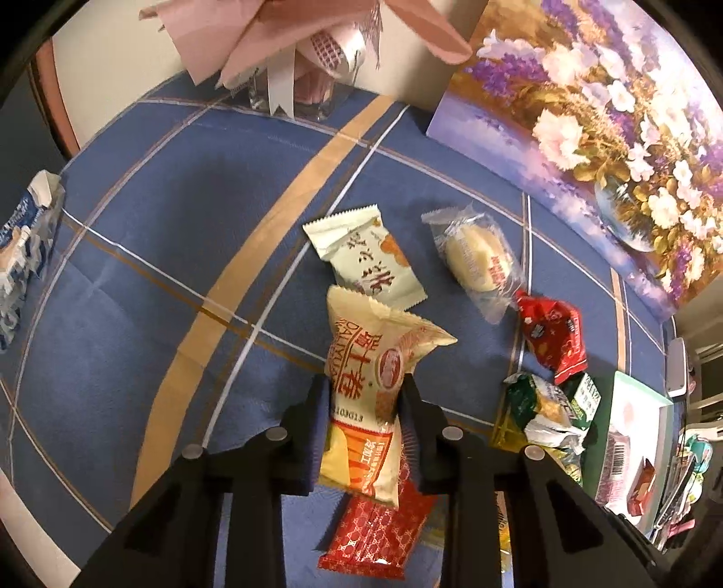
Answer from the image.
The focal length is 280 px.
1. Which lies at the greater depth: the red packet at pixel [375, 534] or the spot at [558, 405]? Answer in JSON.
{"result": "spot at [558, 405]"}
2. What's the z-distance of the spot at [415, 278] from the camera in centimetres? Answer in JSON.
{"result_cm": 20}
3. How far from the camera would you say the spot at [521, 105] is in centimetres? Answer in JSON.
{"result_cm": 21}
4. Distance of the red packet at pixel [375, 534] relative to the spot at [415, 278] in centimetres? Answer in JSON.
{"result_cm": 18}
5. How far is the spot at [251, 374] from me, looking through this camera in centimetres? Answer in JSON.
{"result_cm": 17}
